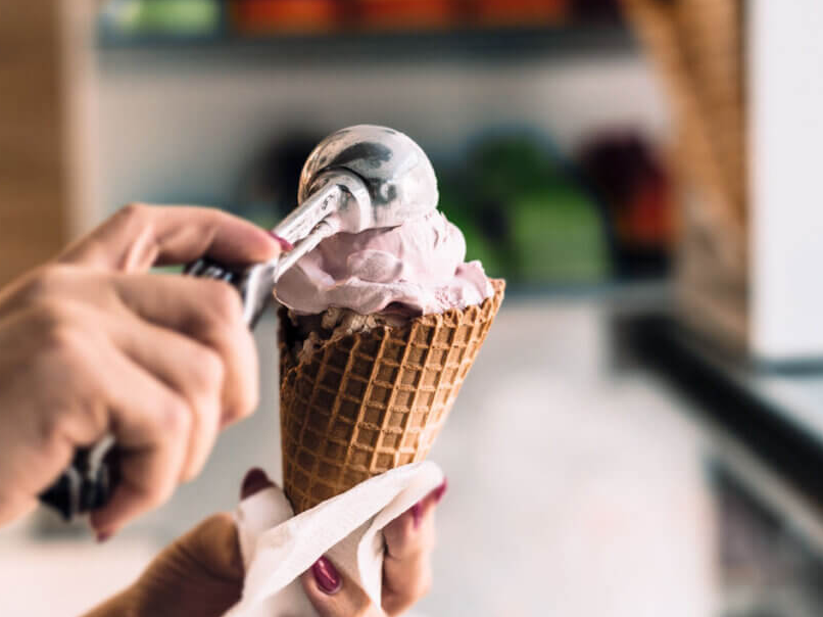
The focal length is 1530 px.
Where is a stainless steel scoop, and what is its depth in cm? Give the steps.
Location: (325, 209)
Opposite edges: (49, 505), (406, 138)
Size in the image = √((406 − 49)² + (505 − 138)²) = 512 px
True size ≈ 18.5 cm
Depth = focal length × true size / size in the image = 1530 × 18.5 / 512 = 55.3 cm
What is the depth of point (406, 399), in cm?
59.2
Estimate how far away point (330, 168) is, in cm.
55.4
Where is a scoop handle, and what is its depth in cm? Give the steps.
Location: (102, 456)
Opposite edges: (58, 512), (274, 260)
Size in the image = √((274 − 58)² + (512 − 260)²) = 332 px
True size ≈ 11.5 cm
Depth = focal length × true size / size in the image = 1530 × 11.5 / 332 = 53.0 cm
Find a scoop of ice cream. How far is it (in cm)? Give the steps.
Location: (387, 272)
Opposite edges: (278, 282), (479, 263)
Size in the image = √((479 − 278)² + (282 − 263)²) = 202 px
True size ≈ 7.6 cm
Depth = focal length × true size / size in the image = 1530 × 7.6 / 202 = 57.6 cm
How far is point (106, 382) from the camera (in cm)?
50.9
